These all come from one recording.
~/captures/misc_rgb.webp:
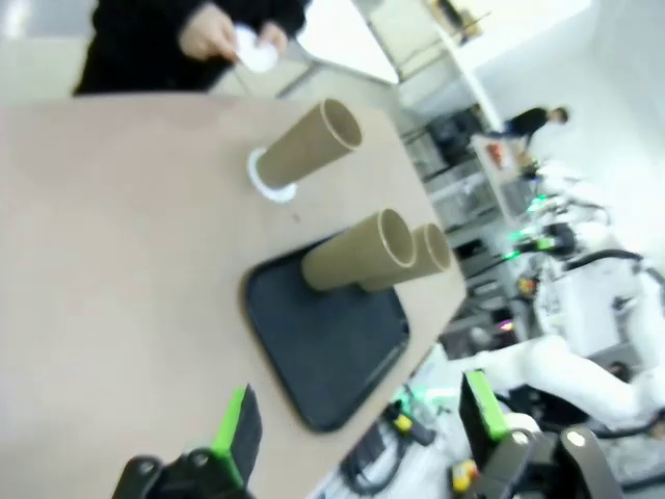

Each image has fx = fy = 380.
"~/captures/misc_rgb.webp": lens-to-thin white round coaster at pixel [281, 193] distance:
0.60 m
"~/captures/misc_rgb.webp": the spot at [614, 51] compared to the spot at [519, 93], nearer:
the spot at [614, 51]
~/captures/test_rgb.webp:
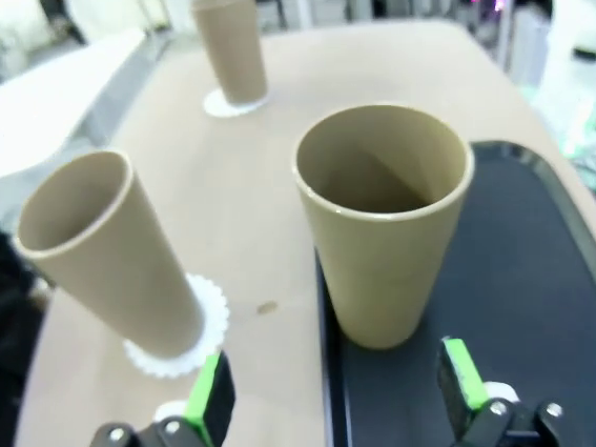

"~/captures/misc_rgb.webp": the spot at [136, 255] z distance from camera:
0.39 m
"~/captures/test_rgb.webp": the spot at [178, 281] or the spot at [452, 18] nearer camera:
the spot at [178, 281]
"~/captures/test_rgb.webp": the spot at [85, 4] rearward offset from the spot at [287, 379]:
2.76 m
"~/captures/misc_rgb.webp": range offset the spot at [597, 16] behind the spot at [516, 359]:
1.65 m
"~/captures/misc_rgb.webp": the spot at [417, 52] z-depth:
3.54 m
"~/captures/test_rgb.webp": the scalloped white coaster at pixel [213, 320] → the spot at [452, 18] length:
2.38 m
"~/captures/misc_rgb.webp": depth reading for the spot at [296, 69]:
2.37 m
